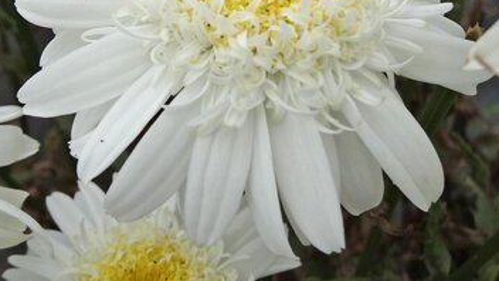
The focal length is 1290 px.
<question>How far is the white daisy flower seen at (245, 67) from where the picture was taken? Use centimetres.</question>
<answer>It's roughly 22.8 cm from the lens.</answer>
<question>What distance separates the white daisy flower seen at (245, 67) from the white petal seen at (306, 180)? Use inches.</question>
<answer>They're about 0.9 in apart.</answer>
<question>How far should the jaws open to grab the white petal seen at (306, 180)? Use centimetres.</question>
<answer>1.0 cm, roughly.</answer>
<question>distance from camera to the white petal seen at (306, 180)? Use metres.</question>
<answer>Somewhere near 0.227 m.</answer>
